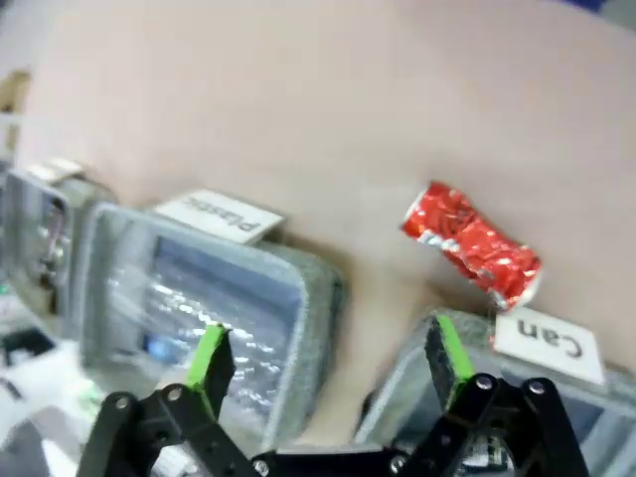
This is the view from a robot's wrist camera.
Q1. Check whether the distance from the camera to the red can at [472, 247] exceeds 34cm. Answer yes or no.
A1. No.

Q2. Less than 70cm between the lens and pixel [440, 306]? Answer yes or no.
A2. Yes.

Q3. I want to know how far pixel [106, 118] is from the camera. Use cm. Just the number.
A3. 46.0

Q4. depth of pixel [284, 419]
Use cm. Just the number.
A4. 28.0

Q5. is pixel [399, 140] nearer to camera compared to pixel [266, 302]
Answer yes or no.
A5. Yes.

